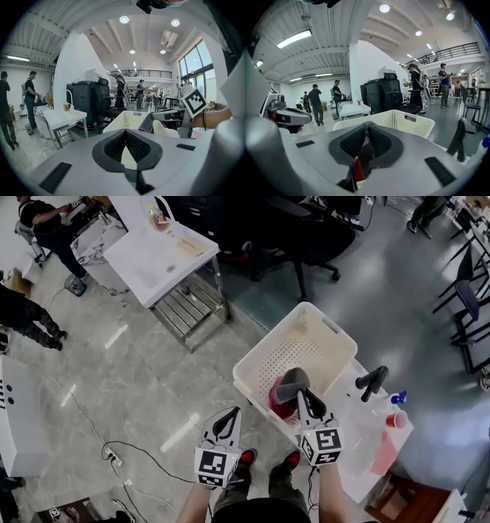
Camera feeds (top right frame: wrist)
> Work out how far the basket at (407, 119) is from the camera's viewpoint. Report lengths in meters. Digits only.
0.269
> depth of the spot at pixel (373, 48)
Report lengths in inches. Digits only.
101.7
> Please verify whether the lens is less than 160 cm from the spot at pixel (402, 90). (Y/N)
N
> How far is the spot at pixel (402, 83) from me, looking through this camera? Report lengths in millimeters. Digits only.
3393
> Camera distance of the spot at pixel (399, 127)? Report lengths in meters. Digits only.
0.313
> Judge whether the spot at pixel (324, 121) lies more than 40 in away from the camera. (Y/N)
Y
